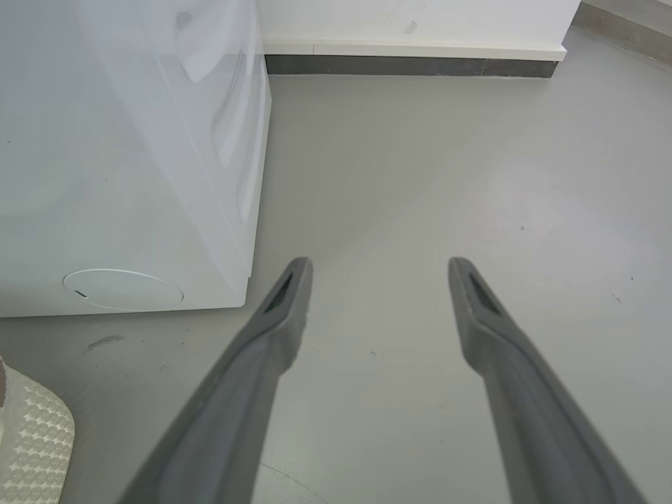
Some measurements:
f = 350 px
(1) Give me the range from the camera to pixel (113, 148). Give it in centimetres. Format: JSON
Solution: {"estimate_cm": 23.5}
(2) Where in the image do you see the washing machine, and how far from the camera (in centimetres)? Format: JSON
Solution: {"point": [67, 139], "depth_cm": 22.7}
